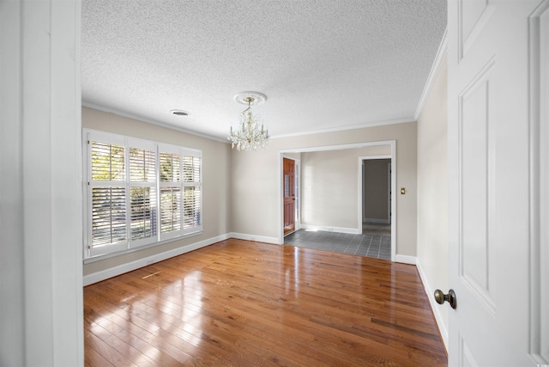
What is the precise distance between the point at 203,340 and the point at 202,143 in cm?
380

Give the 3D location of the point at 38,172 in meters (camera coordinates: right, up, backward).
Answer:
(-0.40, 0.02, -0.37)

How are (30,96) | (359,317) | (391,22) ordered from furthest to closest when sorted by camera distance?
(359,317) > (391,22) > (30,96)

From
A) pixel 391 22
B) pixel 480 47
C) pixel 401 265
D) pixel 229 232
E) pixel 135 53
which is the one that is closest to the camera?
pixel 480 47

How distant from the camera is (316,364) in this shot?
1.67 m

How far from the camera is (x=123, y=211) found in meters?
3.33

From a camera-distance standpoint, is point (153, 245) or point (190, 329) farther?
point (153, 245)

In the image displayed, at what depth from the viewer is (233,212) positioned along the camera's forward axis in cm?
561

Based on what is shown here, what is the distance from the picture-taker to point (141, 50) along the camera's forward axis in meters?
1.83

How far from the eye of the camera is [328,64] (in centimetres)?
205

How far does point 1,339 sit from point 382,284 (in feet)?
11.3

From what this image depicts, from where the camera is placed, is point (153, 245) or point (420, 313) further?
point (153, 245)

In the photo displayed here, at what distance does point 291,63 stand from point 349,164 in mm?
4630

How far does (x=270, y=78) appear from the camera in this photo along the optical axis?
2324 millimetres

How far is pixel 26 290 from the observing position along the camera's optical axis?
347 mm

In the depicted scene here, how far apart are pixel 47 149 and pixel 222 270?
11.5ft

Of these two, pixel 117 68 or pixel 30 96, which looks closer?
pixel 30 96

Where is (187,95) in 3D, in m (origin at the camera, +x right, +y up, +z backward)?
(-1.11, 1.11, -2.74)

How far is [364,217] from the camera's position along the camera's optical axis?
791cm

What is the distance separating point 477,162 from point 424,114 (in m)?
2.91

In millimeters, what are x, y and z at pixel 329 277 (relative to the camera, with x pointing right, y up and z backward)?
(826, -1396, -3213)

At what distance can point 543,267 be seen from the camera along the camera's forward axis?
419mm

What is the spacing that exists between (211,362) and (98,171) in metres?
2.89
